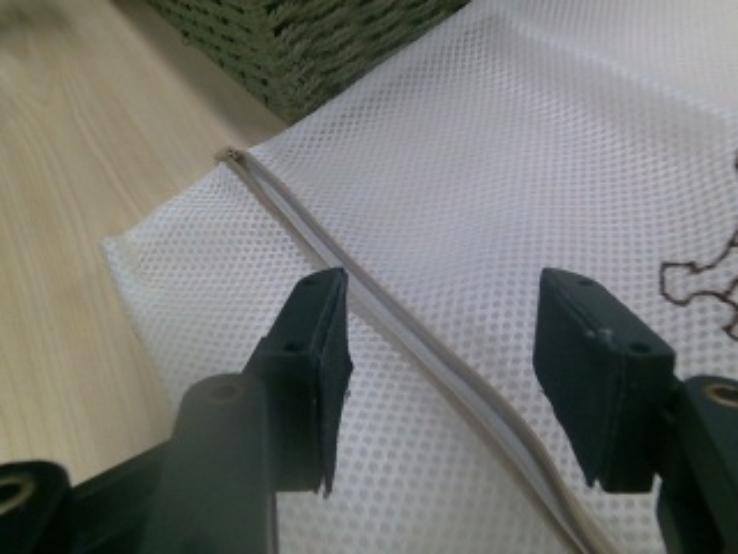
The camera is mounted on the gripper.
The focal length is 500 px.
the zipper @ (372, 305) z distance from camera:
18.3 cm
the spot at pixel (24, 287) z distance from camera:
23.5 cm
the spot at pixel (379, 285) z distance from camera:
18.7 cm
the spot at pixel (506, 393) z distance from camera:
15.3 cm
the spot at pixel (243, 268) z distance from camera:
20.7 cm
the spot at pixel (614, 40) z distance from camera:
24.4 cm
